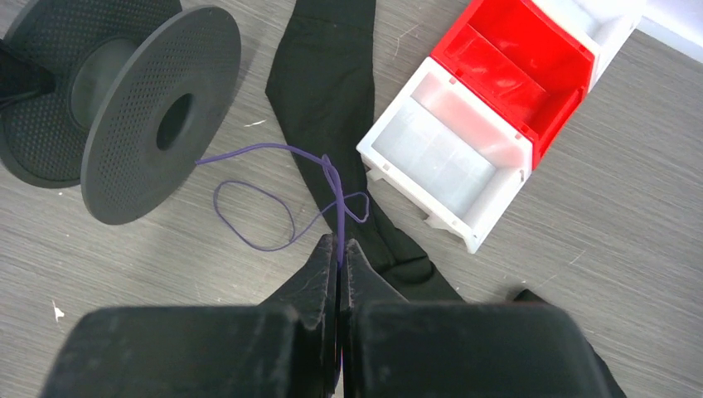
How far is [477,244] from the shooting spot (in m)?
0.40

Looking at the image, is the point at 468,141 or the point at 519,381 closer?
the point at 519,381

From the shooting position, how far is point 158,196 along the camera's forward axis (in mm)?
324

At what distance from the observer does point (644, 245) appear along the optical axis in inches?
18.53

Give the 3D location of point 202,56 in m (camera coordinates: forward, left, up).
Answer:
(0.278, 0.113, 0.115)

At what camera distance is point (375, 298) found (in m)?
0.09

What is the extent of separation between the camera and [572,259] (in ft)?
1.50

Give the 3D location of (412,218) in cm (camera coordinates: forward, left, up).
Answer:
(43.2, -7.9, -1.8)

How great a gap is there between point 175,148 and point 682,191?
0.63 m

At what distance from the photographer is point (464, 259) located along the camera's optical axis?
43.8 centimetres

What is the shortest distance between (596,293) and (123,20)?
22.99 inches

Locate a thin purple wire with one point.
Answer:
(283, 147)

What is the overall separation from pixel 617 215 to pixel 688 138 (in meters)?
0.15

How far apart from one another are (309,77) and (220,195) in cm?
16.7

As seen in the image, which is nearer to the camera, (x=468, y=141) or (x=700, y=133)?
(x=468, y=141)

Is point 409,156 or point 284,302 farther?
point 409,156

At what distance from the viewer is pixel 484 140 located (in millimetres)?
407

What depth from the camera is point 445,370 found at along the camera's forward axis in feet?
0.10
